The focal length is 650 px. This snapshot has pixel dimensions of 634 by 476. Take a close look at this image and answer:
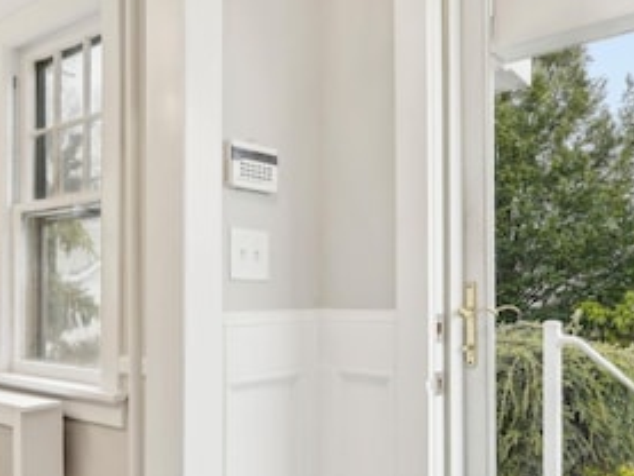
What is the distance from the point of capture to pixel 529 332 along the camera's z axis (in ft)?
5.39

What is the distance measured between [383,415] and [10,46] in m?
2.58

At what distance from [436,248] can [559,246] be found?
1.04 feet

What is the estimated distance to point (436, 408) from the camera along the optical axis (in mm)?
1616

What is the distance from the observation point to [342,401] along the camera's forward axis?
177 centimetres

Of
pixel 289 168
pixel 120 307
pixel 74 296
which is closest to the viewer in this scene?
pixel 289 168

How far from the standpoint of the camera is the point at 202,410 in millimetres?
1515

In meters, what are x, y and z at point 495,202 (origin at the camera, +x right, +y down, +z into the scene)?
(0.48, -0.09, 1.72)

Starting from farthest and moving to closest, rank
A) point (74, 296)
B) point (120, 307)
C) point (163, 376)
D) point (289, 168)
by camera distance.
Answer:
point (74, 296) > point (120, 307) > point (289, 168) > point (163, 376)

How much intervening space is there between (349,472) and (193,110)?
3.37 ft

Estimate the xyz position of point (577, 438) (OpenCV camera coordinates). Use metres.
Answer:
(0.68, 0.52, 1.58)

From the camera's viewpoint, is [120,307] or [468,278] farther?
[120,307]

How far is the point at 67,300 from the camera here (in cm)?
300

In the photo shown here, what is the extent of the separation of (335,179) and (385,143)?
0.19m

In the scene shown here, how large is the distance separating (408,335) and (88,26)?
6.89ft

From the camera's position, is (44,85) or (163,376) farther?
(44,85)

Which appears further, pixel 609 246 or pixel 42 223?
pixel 42 223

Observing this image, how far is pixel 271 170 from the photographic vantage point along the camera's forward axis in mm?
1721

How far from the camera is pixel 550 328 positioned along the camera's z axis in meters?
1.61

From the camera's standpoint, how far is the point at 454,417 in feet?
5.41

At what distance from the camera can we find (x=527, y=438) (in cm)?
164

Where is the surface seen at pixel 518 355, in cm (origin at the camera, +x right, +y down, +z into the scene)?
(54, 32, 166)

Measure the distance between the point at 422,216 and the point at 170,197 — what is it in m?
0.61
